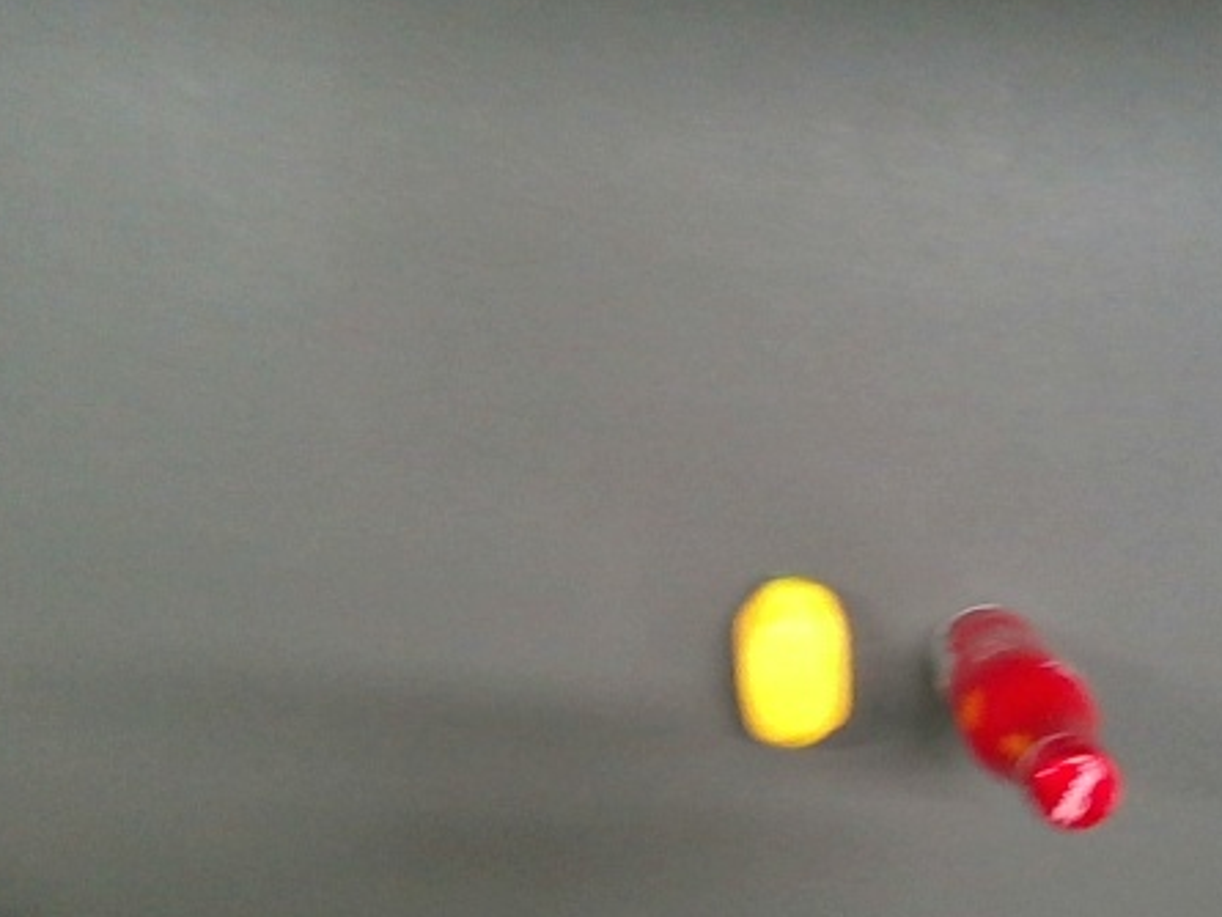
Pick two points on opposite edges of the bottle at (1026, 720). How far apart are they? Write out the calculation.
Physical size ~ 4.8 cm
Edges: (981, 764), (1074, 675)
Apparent size = sqrt((1074 - 981)**2 + (764 - 675)**2) = 129 px
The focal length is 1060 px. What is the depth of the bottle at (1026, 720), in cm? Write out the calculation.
Depth = focal length * physical size / apparent size = 1060 * 4.8 / 129 = 39.4 cm
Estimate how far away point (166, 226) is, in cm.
48.3
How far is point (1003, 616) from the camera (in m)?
0.499
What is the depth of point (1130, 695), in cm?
51.6
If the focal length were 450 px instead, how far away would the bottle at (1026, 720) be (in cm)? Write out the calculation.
Depth = focal length * physical size / apparent size = 450 * 4.8 / 129 = 16.7 cm
